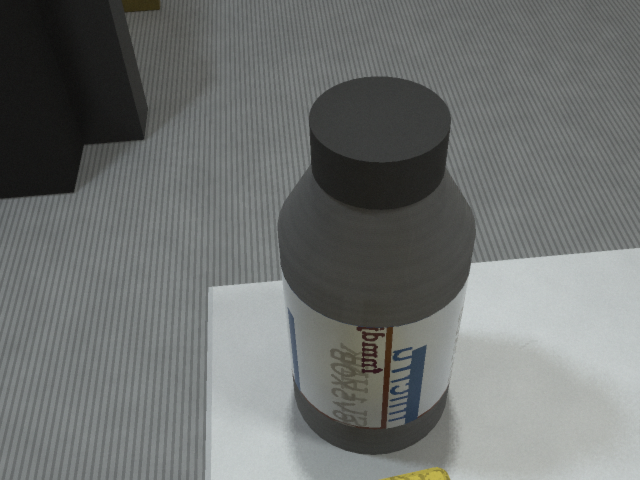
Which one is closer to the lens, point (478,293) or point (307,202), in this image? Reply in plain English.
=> The closer one is point (307,202).
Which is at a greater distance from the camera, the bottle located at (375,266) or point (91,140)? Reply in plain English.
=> Probably point (91,140).
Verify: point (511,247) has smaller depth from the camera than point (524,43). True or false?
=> true
